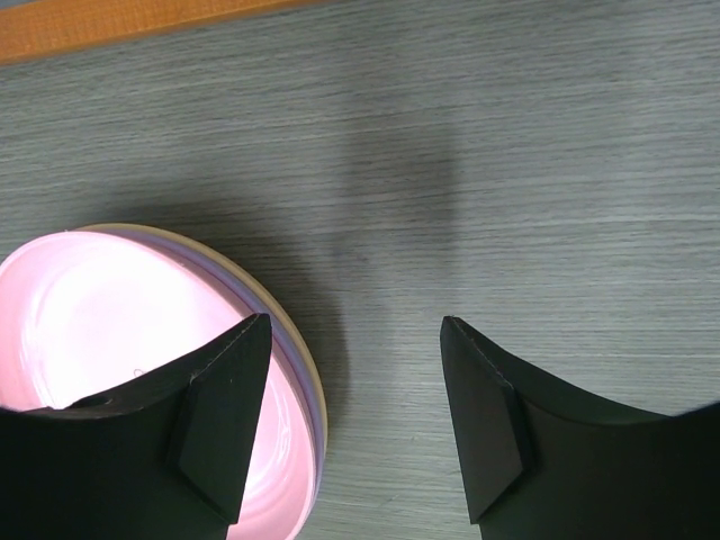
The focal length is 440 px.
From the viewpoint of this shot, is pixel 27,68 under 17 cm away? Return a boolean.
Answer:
false
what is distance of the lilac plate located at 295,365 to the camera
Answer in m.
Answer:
0.19
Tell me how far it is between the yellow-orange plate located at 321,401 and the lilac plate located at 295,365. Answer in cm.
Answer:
3
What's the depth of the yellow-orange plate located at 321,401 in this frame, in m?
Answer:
0.21
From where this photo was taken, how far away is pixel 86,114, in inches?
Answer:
9
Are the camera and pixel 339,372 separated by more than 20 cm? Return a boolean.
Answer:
true
